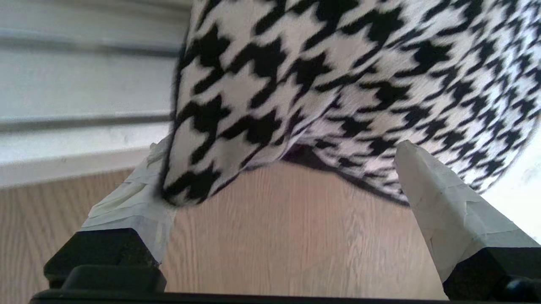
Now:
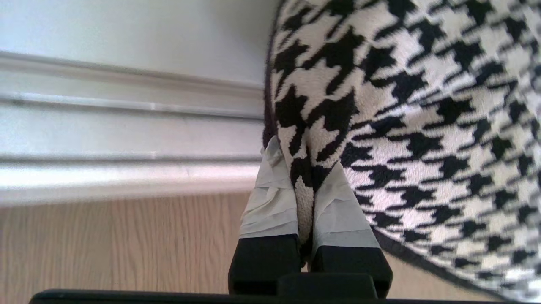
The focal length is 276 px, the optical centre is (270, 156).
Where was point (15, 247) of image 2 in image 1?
out of view
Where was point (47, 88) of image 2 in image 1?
out of view
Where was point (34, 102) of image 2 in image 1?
out of view
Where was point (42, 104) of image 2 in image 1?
out of view
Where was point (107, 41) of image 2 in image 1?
out of view
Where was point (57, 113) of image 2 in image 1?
out of view
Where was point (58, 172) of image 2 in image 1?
out of view
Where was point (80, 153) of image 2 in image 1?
out of view
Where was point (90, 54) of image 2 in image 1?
out of view
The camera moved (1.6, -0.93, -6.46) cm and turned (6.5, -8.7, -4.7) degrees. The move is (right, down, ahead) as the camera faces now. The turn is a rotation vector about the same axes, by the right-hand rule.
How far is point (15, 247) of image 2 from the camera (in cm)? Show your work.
In image 1: out of view, so can't triangulate
Depth ~ 25.9 cm
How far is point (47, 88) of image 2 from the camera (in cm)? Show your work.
In image 1: out of view, so can't triangulate
Depth ~ 20.2 cm
